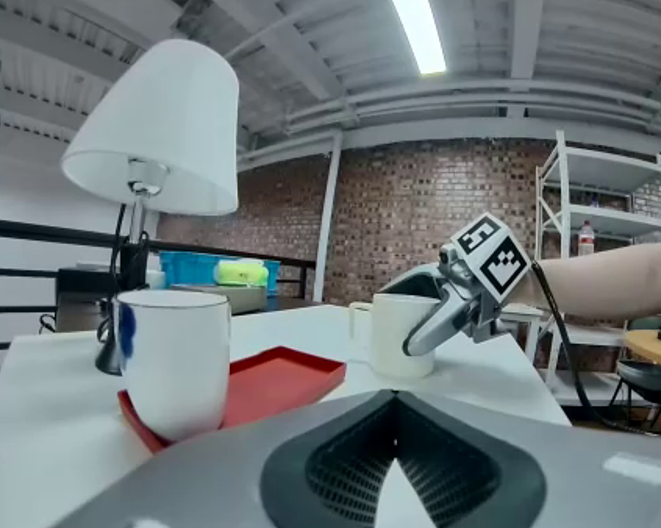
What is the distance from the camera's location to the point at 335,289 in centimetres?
269.3

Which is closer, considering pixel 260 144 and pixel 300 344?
pixel 300 344

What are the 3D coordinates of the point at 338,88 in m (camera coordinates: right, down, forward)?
(-0.004, -1.965, 2.350)

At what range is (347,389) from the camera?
0.236 metres

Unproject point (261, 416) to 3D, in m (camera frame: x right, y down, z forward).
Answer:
(-0.062, 0.123, 0.177)

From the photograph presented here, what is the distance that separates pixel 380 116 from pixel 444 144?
834 mm

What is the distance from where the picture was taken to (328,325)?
1.774 feet

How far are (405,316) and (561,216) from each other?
1.583 metres

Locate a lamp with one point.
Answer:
(160, 127)

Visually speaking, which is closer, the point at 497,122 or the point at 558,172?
the point at 558,172

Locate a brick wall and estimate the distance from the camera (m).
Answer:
[425,213], 2.190 m

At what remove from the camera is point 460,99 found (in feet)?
5.645

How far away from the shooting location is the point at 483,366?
0.286 meters

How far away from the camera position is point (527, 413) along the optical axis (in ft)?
0.498

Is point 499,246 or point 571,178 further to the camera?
point 571,178

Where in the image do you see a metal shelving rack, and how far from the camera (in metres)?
(605, 230), 1.063 metres

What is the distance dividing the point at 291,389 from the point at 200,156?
0.806 ft

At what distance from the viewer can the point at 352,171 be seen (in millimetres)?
2724

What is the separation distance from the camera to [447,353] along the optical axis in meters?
0.352

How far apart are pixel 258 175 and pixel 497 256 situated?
4.023 metres
